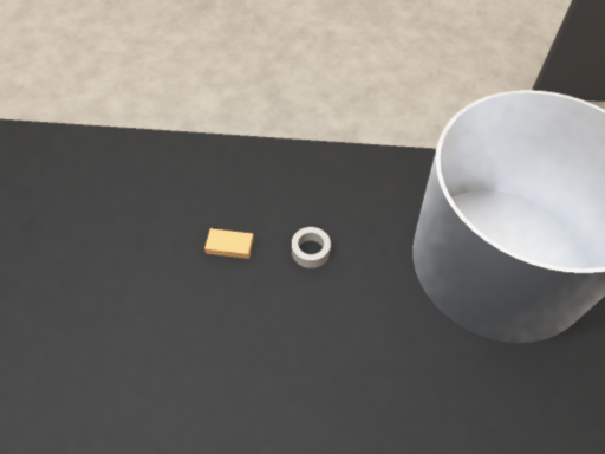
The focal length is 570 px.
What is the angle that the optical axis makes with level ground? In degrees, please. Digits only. 56
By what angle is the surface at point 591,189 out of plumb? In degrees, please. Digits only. 2
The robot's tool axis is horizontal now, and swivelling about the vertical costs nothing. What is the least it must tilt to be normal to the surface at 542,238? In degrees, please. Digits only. 90
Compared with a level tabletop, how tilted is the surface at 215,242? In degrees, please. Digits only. 1
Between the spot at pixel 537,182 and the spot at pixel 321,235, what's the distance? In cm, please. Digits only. 28.2
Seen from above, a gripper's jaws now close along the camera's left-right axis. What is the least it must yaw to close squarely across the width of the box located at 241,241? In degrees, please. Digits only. 82
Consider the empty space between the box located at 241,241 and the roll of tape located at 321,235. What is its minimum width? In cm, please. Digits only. 5.0
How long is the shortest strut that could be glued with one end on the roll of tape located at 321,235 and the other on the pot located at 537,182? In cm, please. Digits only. 10.2
